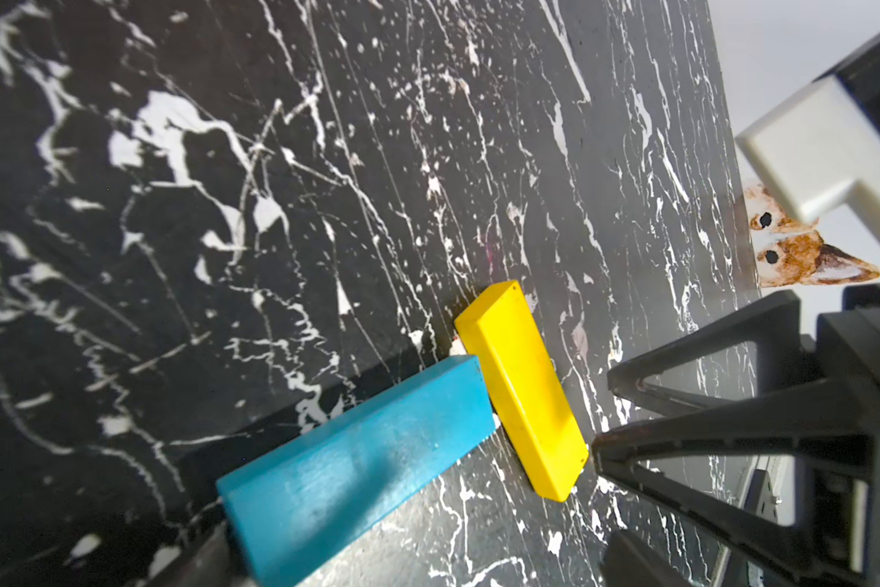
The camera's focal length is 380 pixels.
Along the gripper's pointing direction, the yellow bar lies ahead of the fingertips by 0.067 meters.
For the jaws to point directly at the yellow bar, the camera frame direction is up.
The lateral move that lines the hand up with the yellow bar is 0.028 meters to the right.
